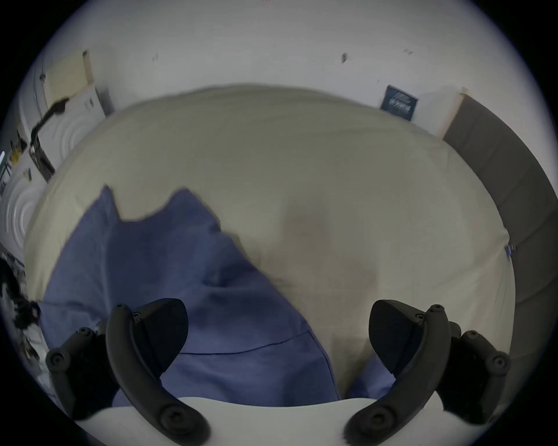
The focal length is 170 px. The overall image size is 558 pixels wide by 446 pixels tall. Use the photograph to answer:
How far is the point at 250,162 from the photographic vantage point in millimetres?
215

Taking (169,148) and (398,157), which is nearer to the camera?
(169,148)

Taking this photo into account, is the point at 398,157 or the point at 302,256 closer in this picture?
the point at 302,256

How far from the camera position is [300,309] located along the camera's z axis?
0.409ft

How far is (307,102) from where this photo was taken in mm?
378

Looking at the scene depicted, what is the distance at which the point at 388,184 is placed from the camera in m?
0.210

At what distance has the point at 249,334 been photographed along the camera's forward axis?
0.353ft

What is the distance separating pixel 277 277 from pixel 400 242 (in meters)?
0.148

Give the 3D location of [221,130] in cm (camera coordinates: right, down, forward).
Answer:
(-10.8, -17.3, 26.6)

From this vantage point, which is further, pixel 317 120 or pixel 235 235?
pixel 317 120

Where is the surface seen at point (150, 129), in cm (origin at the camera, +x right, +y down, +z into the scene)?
(-33.4, -24.5, 29.5)

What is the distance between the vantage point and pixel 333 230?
0.541ft

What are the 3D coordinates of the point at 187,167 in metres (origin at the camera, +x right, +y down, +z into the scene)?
(-0.132, -0.081, 0.207)

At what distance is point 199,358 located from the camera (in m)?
0.095

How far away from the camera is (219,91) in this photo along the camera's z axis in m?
0.448

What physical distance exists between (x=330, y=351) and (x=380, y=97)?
2.953ft

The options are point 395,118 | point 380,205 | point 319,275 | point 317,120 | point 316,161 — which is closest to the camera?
point 319,275

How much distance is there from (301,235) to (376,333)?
0.363ft

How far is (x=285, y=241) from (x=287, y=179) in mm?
85

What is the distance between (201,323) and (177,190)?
0.155m

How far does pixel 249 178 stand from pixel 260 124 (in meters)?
0.157

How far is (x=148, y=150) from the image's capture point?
0.239 metres

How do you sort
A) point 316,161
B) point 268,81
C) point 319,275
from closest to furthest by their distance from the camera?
point 319,275 < point 316,161 < point 268,81
